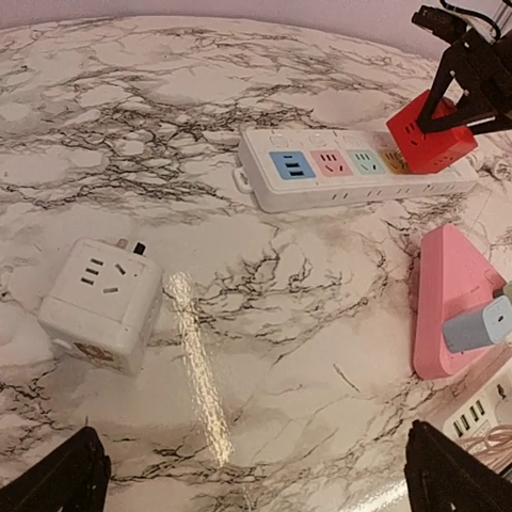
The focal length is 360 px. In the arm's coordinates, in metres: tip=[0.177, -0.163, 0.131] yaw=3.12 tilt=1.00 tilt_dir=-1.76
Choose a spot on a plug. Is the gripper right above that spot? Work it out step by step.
Plug: at (99, 309)
Where the gripper would land: (205, 455)
Gap right in the picture: about -0.064 m
Gap up in the picture: about 0.068 m
Picture right, in the arm's axes = (cos(yaw), sin(yaw)) = (cos(3.12), sin(3.12)) = (-1.000, 0.022)
Picture up, in the arm's axes = (-sin(yaw), cos(yaw)) = (-0.022, -1.000)
Move = gap right * picture right + gap up * picture up = -0.064 * (-1.000, 0.022) + 0.068 * (-0.022, -1.000) = (0.063, -0.069) m
Target = tip + move = (0.177, -0.163) + (0.063, -0.069) = (0.240, -0.232) m
Distance to move = sqrt(0.063^2 + (-0.069)^2) = 0.093 m
Lined up (within 0.02 m)? 0.093 >= 0.02, so no
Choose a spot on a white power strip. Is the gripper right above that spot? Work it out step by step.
White power strip: at (296, 170)
Where the gripper would land: (205, 455)
Gap right in the picture: about 0.062 m
Gap up in the picture: about 0.220 m
Picture right, in the arm's axes = (cos(yaw), sin(yaw)) = (cos(3.12), sin(3.12)) = (-1.000, 0.022)
Picture up, in the arm's axes = (-sin(yaw), cos(yaw)) = (-0.022, -1.000)
Move = gap right * picture right + gap up * picture up = 0.062 * (-1.000, 0.022) + 0.220 * (-0.022, -1.000) = (-0.067, -0.219) m
Target = tip + move = (0.177, -0.163) + (-0.067, -0.219) = (0.110, -0.382) m
Distance to move = sqrt((-0.067)^2 + (-0.219)^2) = 0.229 m
Lined up (within 0.02 m)? 0.229 >= 0.02, so no
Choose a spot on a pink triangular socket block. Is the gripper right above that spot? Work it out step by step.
Pink triangular socket block: at (460, 282)
Where the gripper would land: (205, 455)
Gap right in the picture: about 0.199 m
Gap up in the picture: about 0.120 m
Picture right, in the arm's axes = (cos(yaw), sin(yaw)) = (cos(3.12), sin(3.12)) = (-1.000, 0.022)
Picture up, in the arm's axes = (-sin(yaw), cos(yaw)) = (-0.022, -1.000)
Move = gap right * picture right + gap up * picture up = 0.199 * (-1.000, 0.022) + 0.120 * (-0.022, -1.000) = (-0.202, -0.116) m
Target = tip + move = (0.177, -0.163) + (-0.202, -0.116) = (-0.025, -0.279) m
Distance to move = sqrt((-0.202)^2 + (-0.116)^2) = 0.233 m
Lined up (within 0.02 m)? 0.233 >= 0.02, so no
